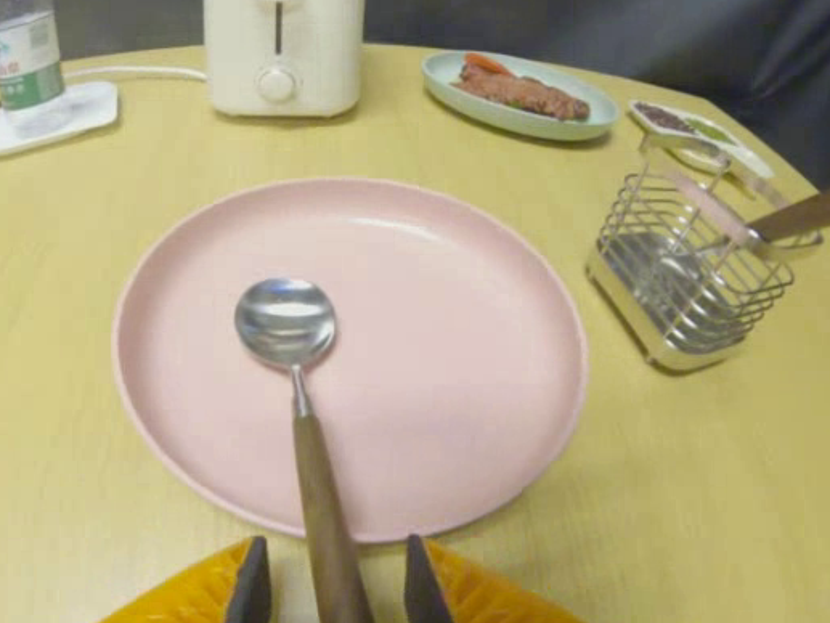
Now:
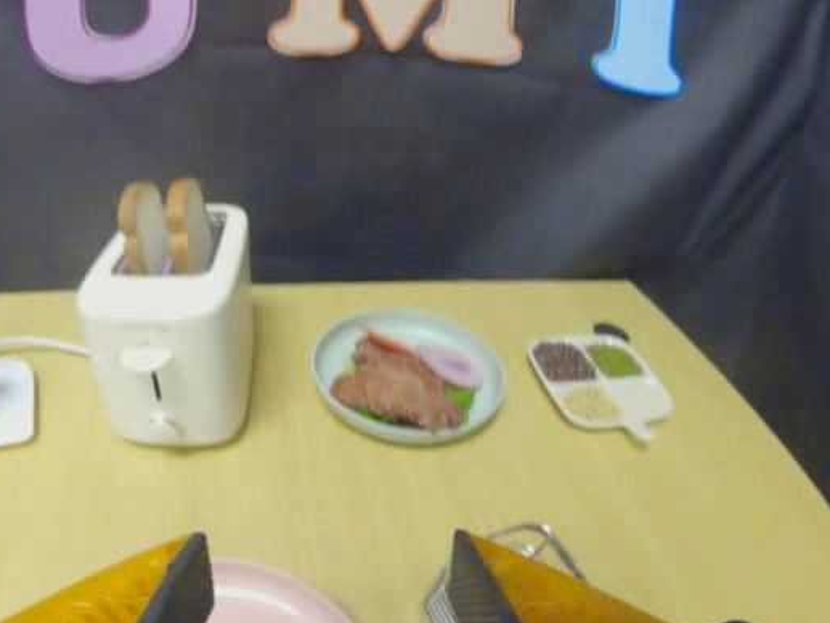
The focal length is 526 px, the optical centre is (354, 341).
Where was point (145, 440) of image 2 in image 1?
[249, 110]
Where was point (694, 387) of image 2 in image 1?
[789, 174]
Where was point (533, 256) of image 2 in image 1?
[616, 63]
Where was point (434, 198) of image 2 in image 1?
out of view
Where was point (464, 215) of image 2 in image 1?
[551, 15]
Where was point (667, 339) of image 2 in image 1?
[749, 146]
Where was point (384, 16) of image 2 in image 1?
out of view
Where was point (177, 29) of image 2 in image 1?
out of view
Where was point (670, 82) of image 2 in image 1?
out of view
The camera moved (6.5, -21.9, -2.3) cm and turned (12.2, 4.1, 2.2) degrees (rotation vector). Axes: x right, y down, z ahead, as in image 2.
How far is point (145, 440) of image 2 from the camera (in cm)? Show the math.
Match in image 1: (249, 110)
Lens distortion: too large to triangulate
Depth ≈ 42.9 cm
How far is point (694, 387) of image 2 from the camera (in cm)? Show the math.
Match in image 1: (789, 174)
Lens distortion: too large to triangulate
Depth ≈ 59.5 cm
